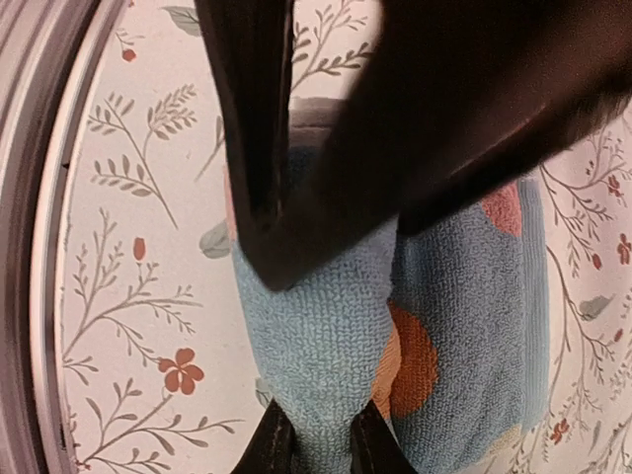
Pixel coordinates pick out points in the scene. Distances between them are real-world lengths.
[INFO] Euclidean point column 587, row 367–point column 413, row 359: 116 millimetres
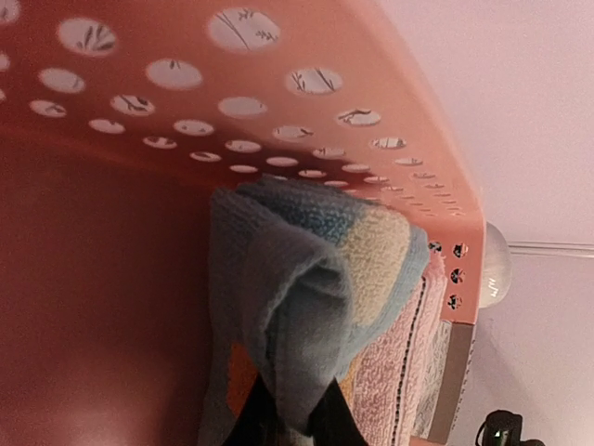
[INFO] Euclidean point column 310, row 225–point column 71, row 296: 71 millimetres
